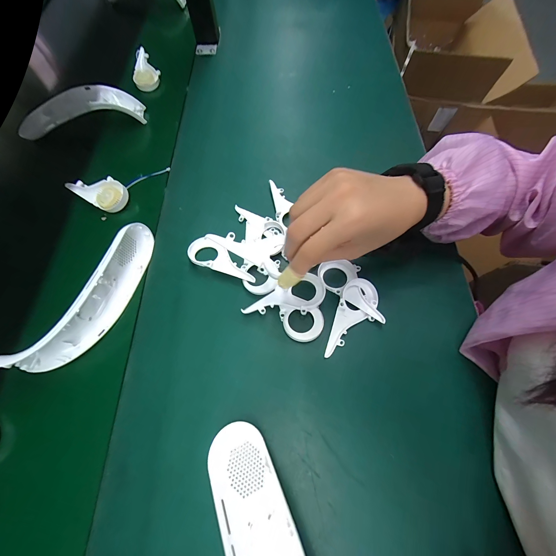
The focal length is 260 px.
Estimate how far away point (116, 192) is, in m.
0.36
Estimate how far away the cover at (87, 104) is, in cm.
42.9
